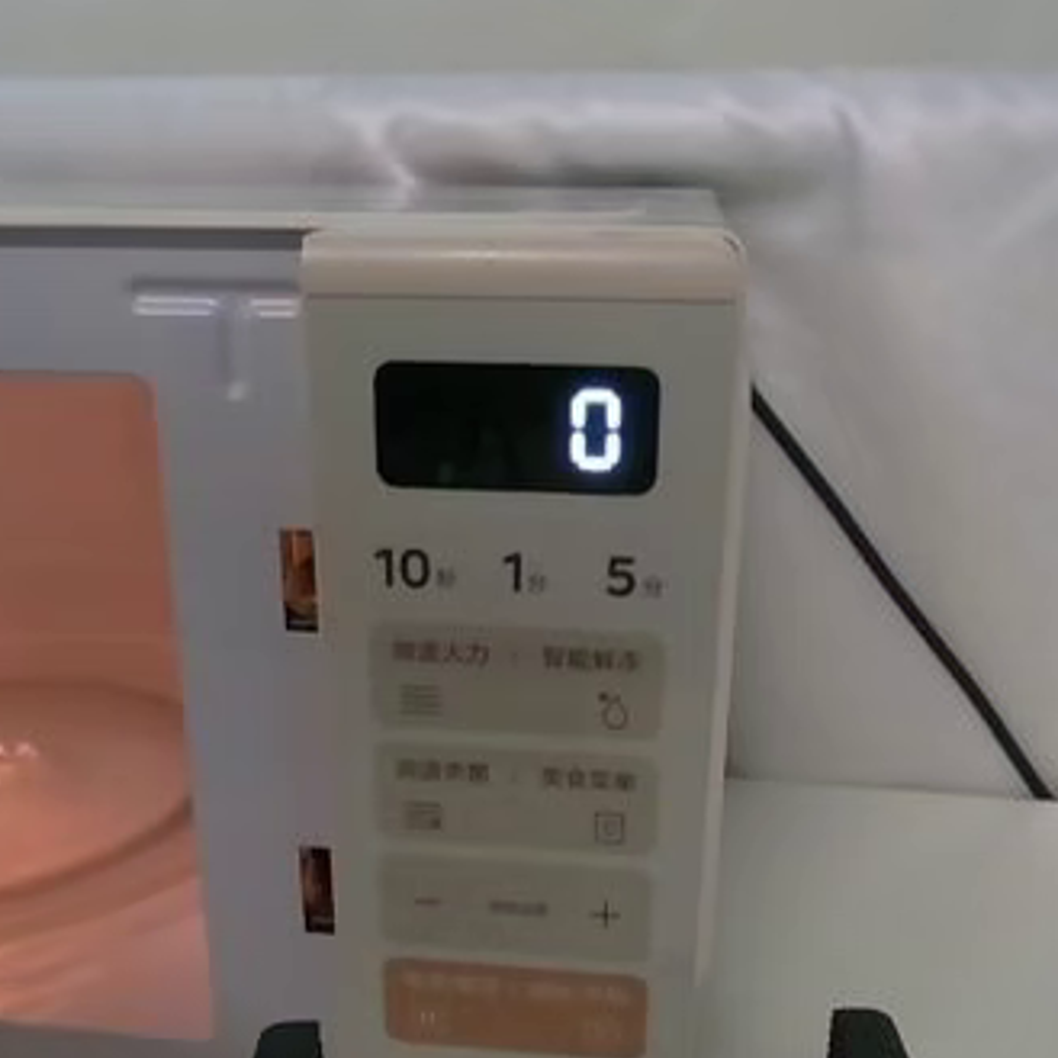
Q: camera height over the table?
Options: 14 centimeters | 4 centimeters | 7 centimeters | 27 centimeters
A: 27 centimeters
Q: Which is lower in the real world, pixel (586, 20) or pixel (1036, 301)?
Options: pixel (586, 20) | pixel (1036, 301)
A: pixel (1036, 301)
